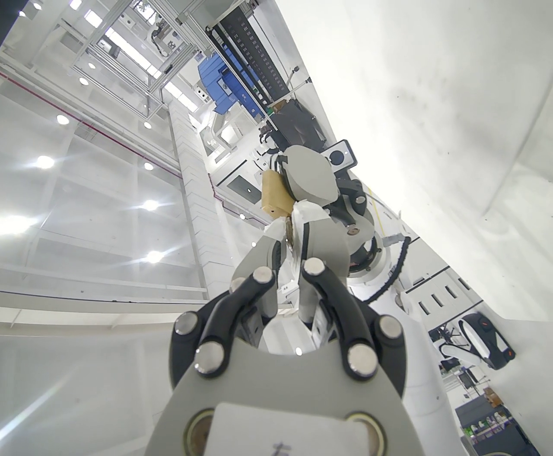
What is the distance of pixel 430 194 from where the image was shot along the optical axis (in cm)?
35.8

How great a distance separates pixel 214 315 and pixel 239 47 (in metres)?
2.765

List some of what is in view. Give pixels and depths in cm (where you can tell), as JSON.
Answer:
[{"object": "padlock", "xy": [274, 194], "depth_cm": 13.9}, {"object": "key", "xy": [288, 228]}]

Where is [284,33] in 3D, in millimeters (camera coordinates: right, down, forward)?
(71, -2119, 2299)

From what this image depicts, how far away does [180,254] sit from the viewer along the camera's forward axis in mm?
3758

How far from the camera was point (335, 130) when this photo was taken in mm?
578

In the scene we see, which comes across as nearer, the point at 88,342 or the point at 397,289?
the point at 397,289

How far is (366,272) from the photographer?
0.243 metres

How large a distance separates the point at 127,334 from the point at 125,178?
2.621 meters

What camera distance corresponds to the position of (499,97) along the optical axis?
0.489ft

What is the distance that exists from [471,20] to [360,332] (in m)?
0.215

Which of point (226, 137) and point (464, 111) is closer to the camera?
point (464, 111)

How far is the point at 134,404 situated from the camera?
7.065ft

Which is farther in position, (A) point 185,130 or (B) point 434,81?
(A) point 185,130

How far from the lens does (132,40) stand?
2997 mm

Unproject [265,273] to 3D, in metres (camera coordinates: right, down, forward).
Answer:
(-0.005, 0.023, 0.085)

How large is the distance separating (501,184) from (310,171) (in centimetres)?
21.3

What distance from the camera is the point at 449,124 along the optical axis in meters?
0.213
